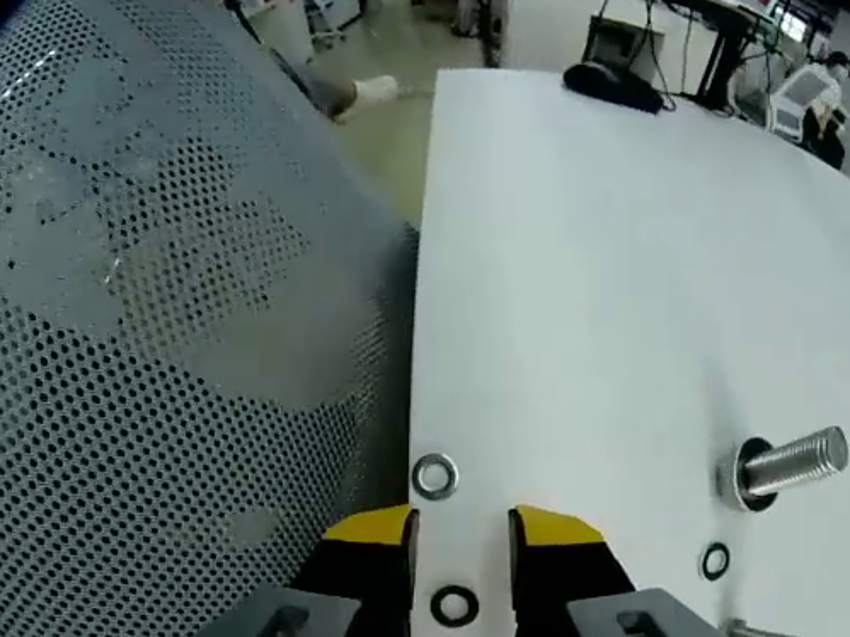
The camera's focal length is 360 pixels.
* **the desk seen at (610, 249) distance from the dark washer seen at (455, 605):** 19.9cm.
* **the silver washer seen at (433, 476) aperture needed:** 2.0cm.
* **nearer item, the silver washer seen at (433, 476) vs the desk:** The silver washer.
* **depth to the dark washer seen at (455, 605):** 11.8cm.
